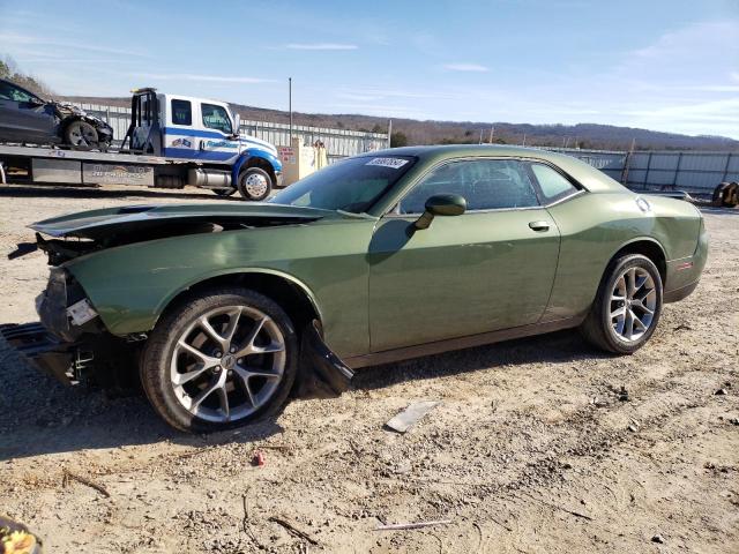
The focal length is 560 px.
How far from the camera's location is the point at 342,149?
27266 mm

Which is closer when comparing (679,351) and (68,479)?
(68,479)

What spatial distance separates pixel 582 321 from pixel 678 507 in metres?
1.81

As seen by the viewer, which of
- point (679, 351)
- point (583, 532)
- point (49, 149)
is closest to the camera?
point (583, 532)

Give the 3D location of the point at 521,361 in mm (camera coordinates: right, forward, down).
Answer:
(1118, 4098, 625)

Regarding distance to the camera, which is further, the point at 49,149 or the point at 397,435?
the point at 49,149

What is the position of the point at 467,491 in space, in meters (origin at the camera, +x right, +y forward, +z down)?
(0.44, 2.50, 0.96)

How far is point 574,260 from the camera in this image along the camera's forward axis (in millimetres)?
3838

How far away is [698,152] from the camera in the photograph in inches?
1135

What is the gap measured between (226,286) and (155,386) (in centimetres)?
58

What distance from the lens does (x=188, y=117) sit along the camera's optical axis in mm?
14078

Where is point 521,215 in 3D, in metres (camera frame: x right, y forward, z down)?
(1.00, 3.68, -0.41)

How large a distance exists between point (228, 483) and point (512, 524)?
1.23 m

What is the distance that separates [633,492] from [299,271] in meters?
1.90

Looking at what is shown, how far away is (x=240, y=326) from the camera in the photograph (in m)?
2.94

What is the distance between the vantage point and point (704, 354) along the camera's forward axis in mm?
4340

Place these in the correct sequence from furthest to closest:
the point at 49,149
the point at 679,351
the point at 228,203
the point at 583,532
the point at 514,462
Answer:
1. the point at 49,149
2. the point at 679,351
3. the point at 228,203
4. the point at 514,462
5. the point at 583,532

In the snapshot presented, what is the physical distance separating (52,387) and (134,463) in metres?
1.04

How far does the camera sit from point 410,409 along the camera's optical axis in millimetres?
3258

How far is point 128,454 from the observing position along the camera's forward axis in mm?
2676

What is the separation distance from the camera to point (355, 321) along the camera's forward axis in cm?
309

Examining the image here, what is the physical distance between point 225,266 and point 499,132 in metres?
29.1

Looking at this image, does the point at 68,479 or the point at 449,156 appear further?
the point at 449,156
